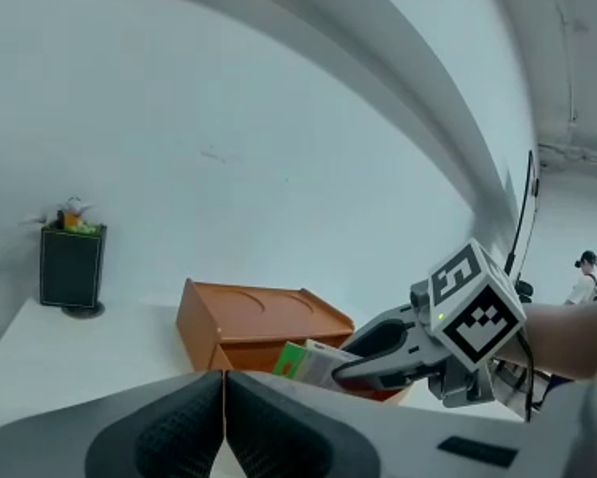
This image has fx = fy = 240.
Question: depth from camera for the spot at 268,348
Answer: 31.4 cm

Question: Need depth of the carton near 304,362 from the camera.
Answer: 26.6 cm

Question: Distance of the orange box near 253,324 from the lens?
Answer: 32.7 cm

Question: The orange box near 253,324 is how far from the spot at 220,62?
Answer: 51.1 cm

Question: Could you check if the spot at 61,176 is closer to the camera than 20 cm?
Answer: no

Question: Would you say the spot at 306,247 is behind the spot at 10,263, depth-wise, from the camera's view?
Answer: yes

